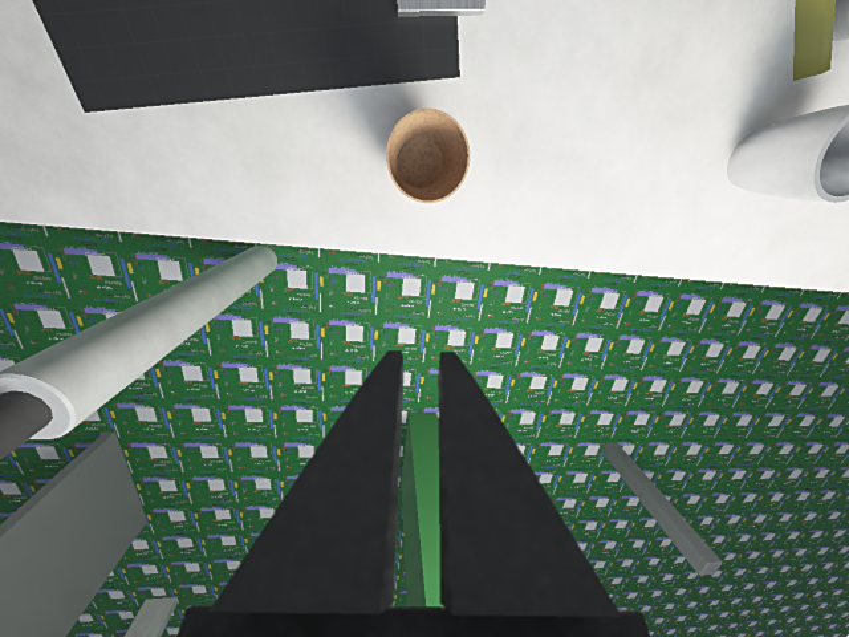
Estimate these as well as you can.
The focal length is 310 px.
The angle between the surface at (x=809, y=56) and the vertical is 0°.
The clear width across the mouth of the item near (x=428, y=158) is 6.1 centimeters.
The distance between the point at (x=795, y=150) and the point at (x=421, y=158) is 32.7 centimeters.
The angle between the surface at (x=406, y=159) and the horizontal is 0°.
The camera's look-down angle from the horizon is 66°.
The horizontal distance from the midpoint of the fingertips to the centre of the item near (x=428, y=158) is 8.1 centimeters.
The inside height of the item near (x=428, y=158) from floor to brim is 6.8 centimeters.
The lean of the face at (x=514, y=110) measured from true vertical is 90°.
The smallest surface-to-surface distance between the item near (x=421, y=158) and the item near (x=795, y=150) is 28.9 centimeters.
